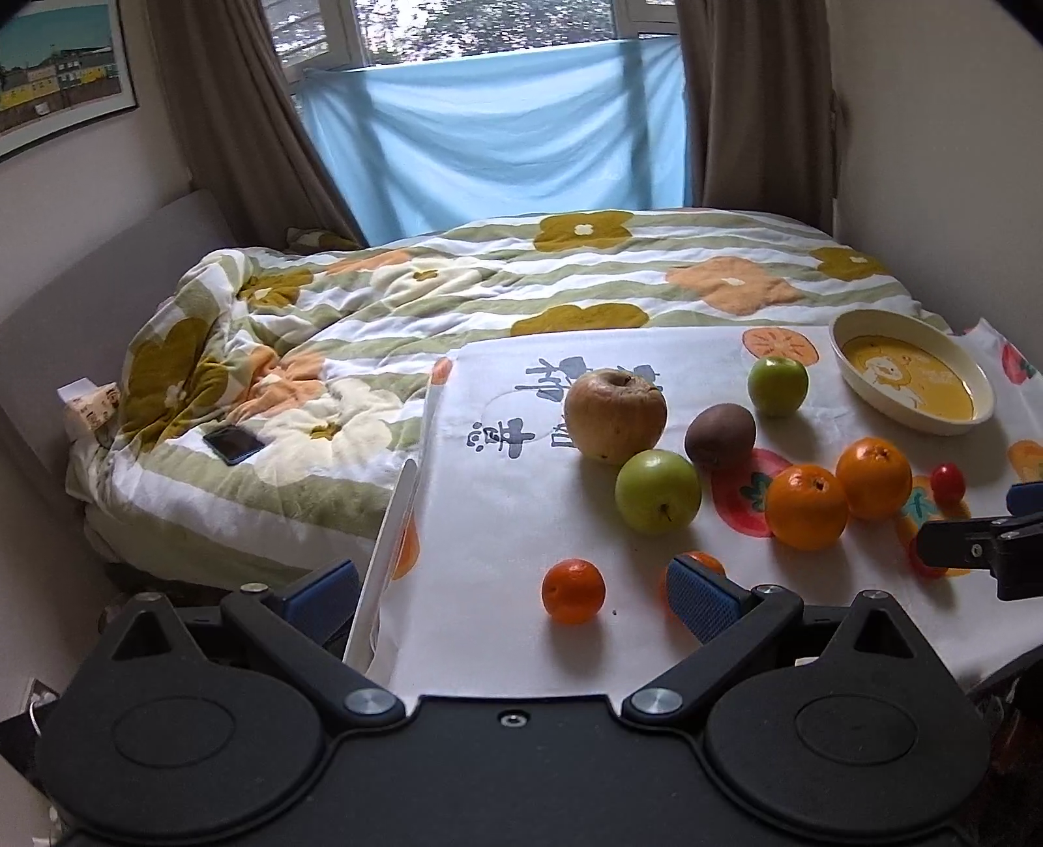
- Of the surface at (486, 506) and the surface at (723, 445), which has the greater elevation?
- the surface at (723, 445)
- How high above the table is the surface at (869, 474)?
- about 4 centimeters
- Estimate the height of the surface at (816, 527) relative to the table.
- about 3 centimeters
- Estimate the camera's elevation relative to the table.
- about 26 centimeters
